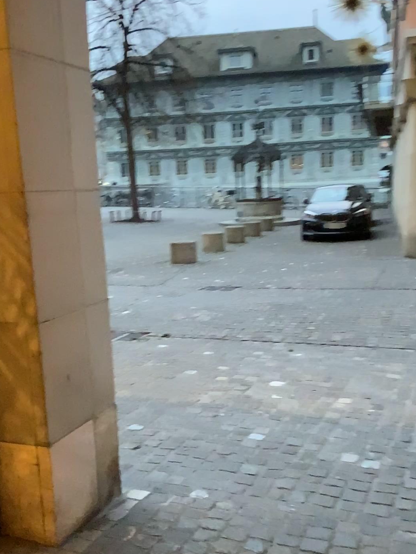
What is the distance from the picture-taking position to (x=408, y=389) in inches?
162

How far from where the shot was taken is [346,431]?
134 inches

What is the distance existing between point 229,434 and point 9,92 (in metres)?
2.13

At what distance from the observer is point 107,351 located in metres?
2.66

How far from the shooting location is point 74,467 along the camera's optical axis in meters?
2.40

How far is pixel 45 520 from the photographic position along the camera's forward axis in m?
2.26

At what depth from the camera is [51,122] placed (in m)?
2.25

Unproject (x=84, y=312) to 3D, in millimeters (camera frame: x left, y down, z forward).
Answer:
(482, 139, 2451)

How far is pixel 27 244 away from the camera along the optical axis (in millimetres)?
2168

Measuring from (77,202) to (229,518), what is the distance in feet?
4.48

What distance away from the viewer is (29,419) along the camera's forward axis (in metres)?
2.25

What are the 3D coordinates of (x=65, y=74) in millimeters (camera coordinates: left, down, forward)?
(505, -720, 2283)

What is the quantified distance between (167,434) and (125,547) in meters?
1.22

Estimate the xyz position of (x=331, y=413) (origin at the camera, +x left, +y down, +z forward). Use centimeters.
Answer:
(-73, 81, 370)

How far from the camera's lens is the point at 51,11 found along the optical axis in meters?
2.23
